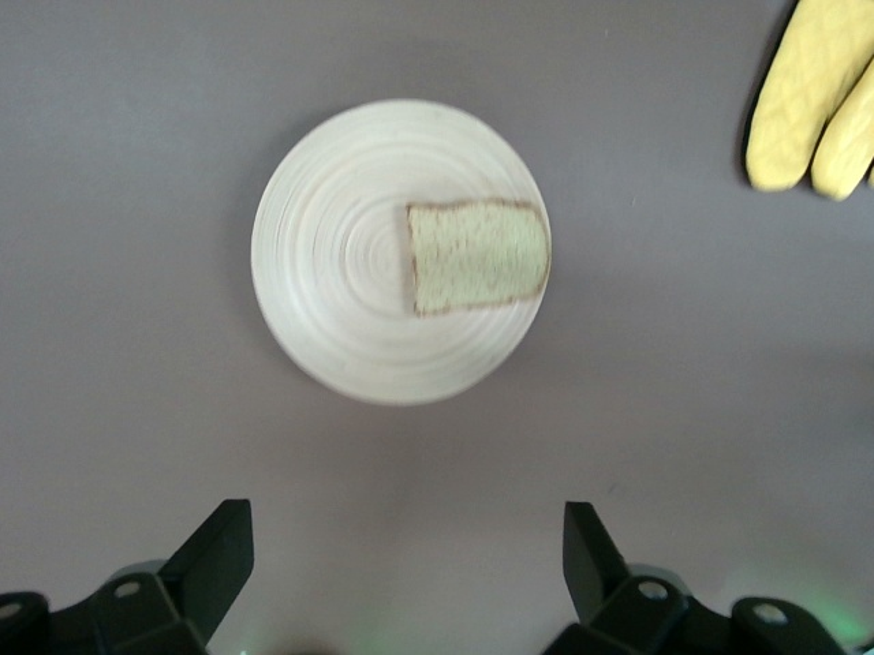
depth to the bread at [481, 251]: 54.2 centimeters
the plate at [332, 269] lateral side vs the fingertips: left
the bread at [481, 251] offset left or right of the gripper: right 5.1 centimeters
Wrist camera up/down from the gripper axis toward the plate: up
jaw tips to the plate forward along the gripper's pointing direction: 38.9 centimeters
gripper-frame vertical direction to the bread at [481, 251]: up
